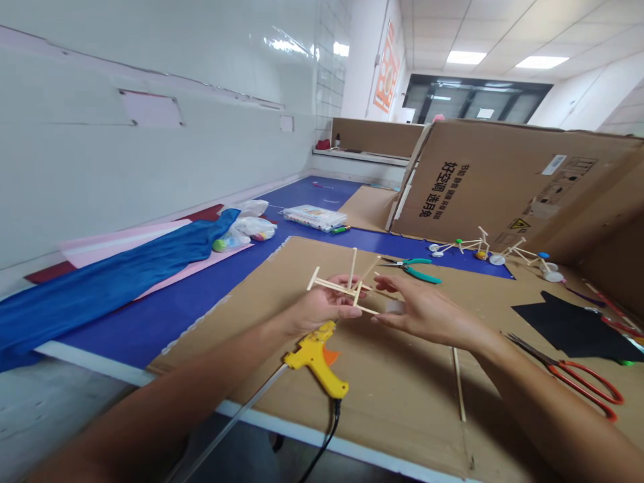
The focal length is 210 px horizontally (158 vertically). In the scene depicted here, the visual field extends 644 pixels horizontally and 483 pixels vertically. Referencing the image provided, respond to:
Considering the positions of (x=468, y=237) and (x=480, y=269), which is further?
(x=468, y=237)

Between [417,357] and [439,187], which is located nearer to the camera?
[417,357]

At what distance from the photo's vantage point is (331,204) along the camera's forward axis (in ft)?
3.20

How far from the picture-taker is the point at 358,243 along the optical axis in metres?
0.72

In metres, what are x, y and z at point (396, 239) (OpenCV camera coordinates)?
(0.274, -0.012, 0.738)

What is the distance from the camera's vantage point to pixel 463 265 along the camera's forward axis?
58.7 centimetres

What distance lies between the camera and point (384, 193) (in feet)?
3.87

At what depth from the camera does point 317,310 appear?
0.29 m

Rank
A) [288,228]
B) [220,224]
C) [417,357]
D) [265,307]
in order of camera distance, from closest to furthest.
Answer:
[417,357] → [265,307] → [220,224] → [288,228]

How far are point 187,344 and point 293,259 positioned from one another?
289mm

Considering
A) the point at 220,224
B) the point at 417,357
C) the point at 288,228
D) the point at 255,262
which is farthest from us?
the point at 288,228

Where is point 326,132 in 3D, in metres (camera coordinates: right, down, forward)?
(0.033, -1.007, 1.467)

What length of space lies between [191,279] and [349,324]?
0.38 m

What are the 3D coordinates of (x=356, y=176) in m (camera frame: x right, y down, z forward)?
(0.233, -0.570, 1.373)

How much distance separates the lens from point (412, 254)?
65.7 centimetres

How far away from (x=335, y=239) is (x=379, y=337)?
0.44 m

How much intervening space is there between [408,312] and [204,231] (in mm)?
665

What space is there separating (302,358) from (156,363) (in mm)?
218

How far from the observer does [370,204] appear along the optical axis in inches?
38.92

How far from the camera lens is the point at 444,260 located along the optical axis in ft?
1.99

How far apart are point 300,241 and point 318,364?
407mm

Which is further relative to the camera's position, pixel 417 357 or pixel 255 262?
pixel 255 262

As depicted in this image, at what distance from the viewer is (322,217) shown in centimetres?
76.9
